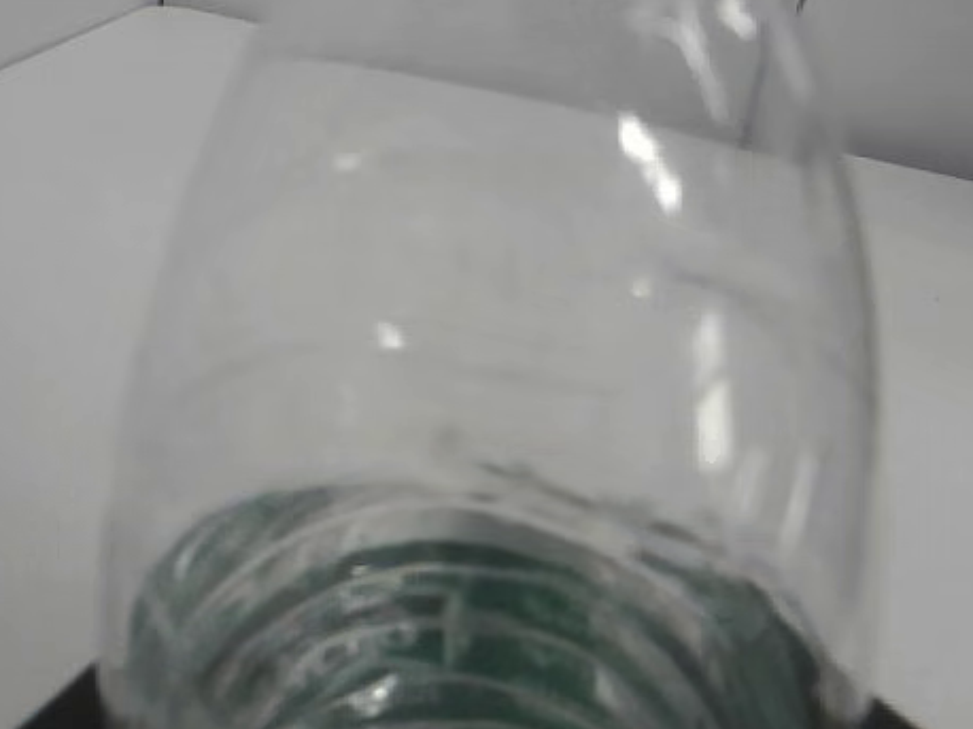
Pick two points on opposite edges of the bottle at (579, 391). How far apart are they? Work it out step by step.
Real size ~ 24.9 cm
Edges: (132, 391), (874, 391)
Size in pixels = 874 - 132 = 742 px
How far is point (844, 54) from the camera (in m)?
0.643
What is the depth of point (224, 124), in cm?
48.1
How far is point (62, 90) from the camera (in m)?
0.496
